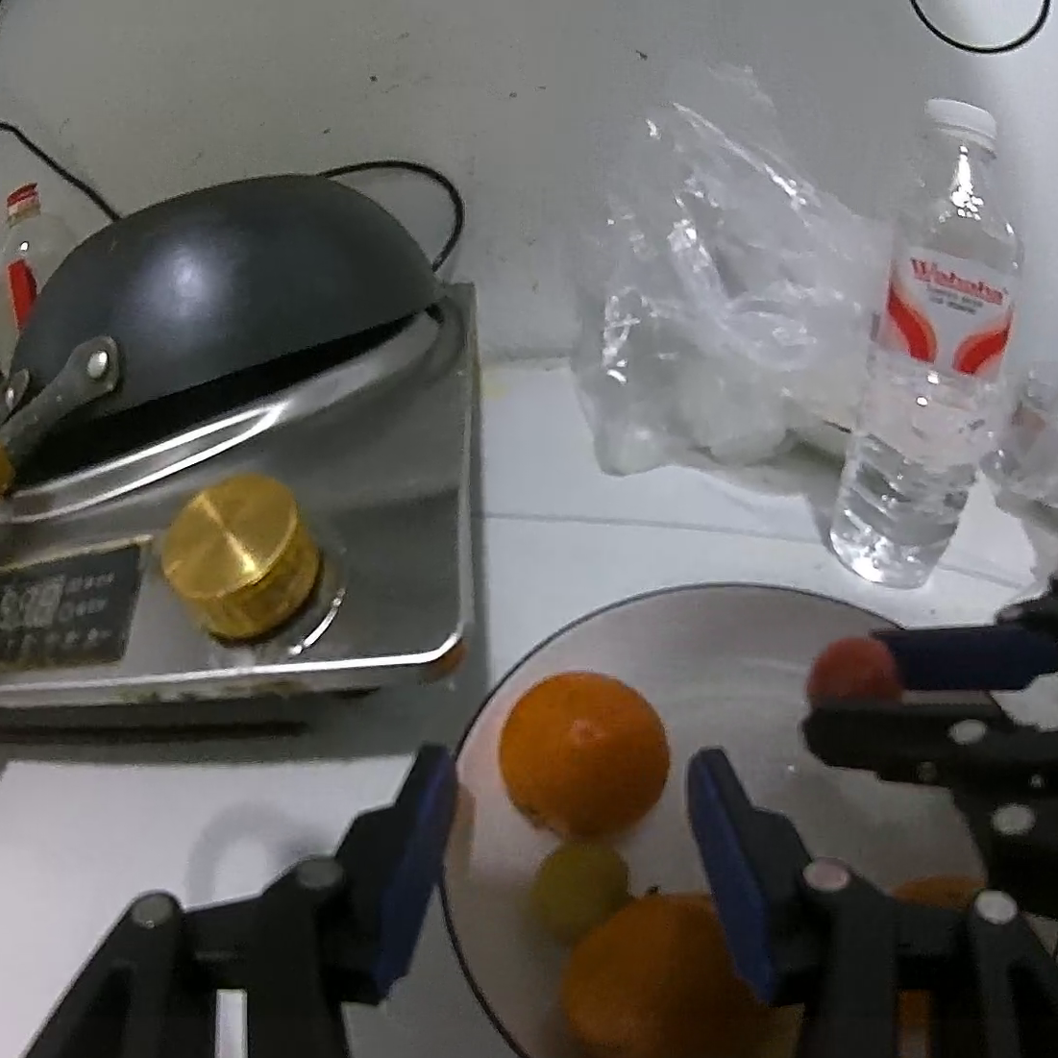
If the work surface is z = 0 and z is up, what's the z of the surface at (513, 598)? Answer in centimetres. About 0.0 centimetres
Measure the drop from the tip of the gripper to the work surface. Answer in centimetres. About 4.8 centimetres
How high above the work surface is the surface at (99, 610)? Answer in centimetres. About 7.1 centimetres
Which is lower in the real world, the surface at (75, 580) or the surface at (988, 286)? The surface at (75, 580)
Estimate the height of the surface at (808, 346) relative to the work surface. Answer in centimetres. About 9.5 centimetres
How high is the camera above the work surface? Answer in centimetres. About 16.1 centimetres
